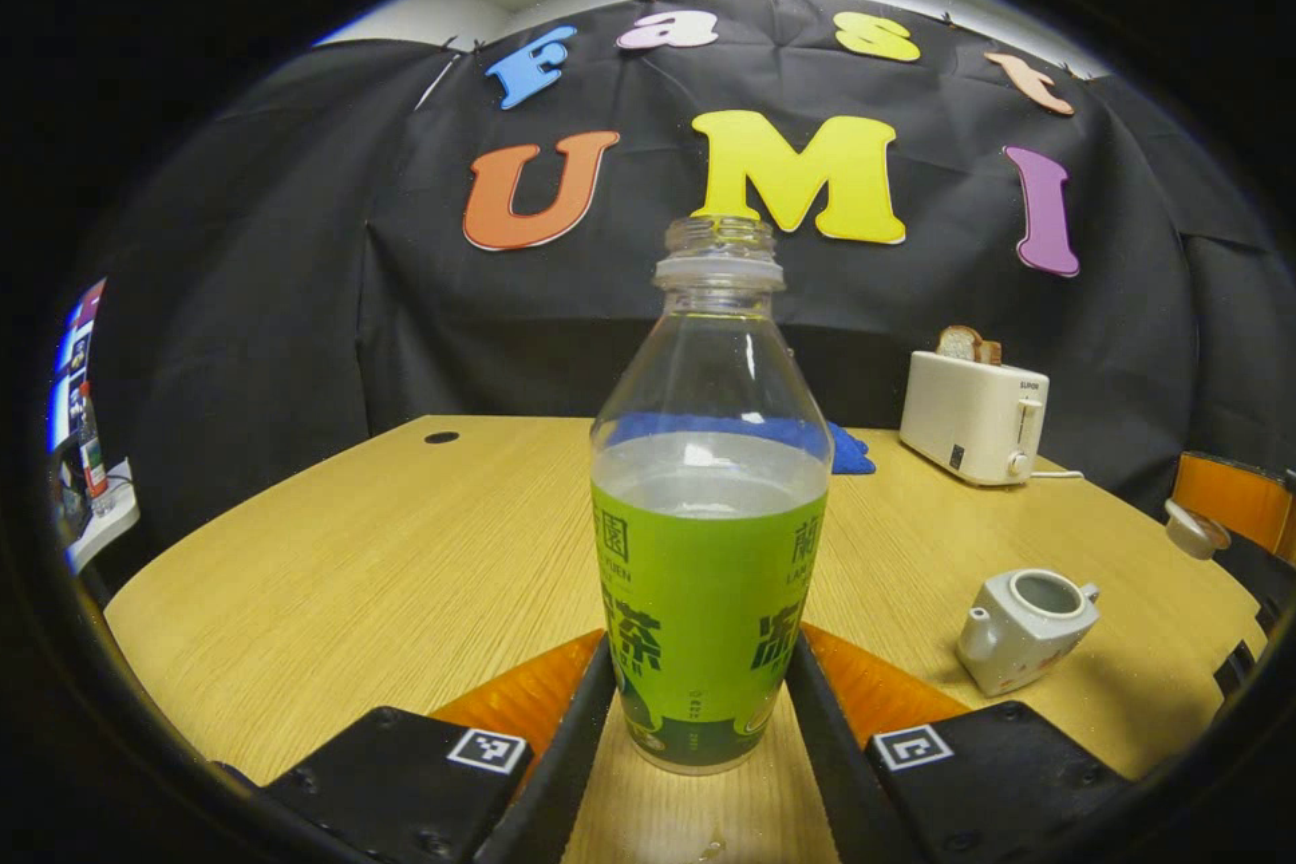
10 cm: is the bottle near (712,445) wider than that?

no

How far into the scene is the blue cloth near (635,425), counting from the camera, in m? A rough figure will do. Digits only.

0.09

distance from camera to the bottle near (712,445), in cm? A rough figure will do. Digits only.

8

